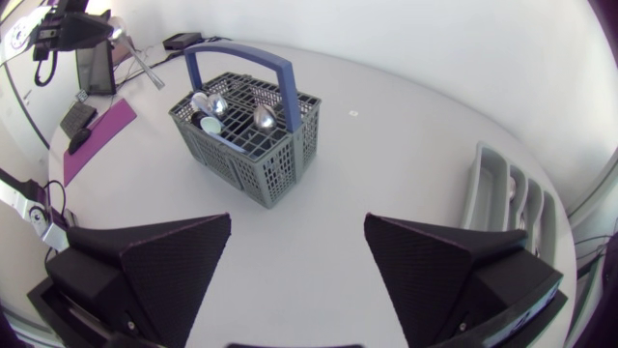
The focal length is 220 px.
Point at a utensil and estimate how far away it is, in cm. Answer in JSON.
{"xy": [265, 121], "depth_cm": 26.4}
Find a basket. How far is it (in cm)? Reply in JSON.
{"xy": [261, 160], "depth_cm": 24.9}
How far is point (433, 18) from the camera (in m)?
0.423
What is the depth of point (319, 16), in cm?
61.6
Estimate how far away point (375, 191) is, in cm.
34.8
